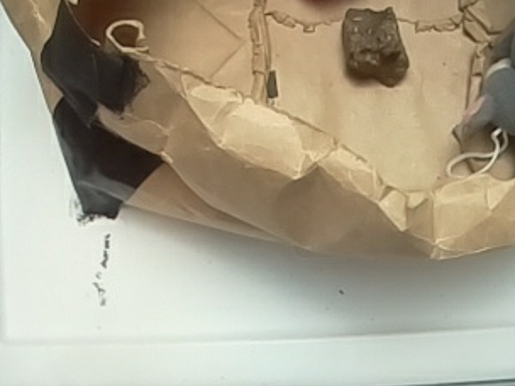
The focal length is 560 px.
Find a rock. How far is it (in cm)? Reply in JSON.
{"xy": [373, 48], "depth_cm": 28.4}
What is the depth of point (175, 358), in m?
0.31
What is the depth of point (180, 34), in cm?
30.0
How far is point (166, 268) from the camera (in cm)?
30.9
